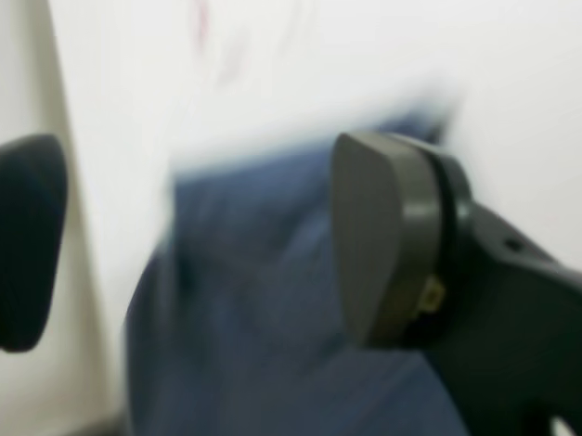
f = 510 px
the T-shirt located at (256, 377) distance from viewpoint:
30.8 cm
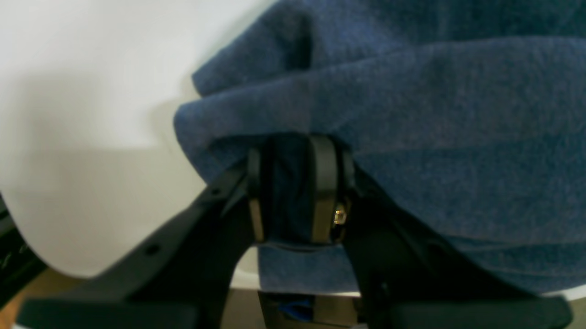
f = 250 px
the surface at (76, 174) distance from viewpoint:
18.2 cm
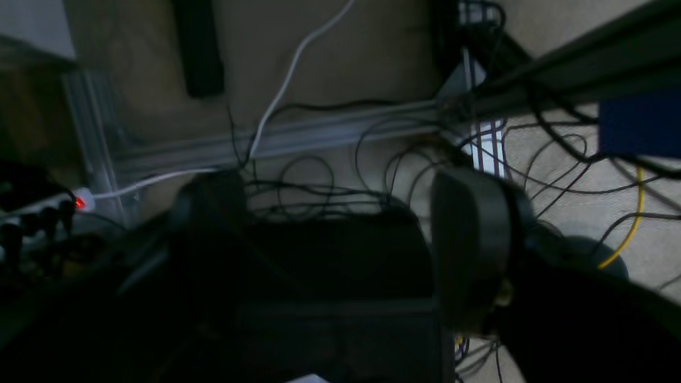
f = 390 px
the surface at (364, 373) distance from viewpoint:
41.3 cm
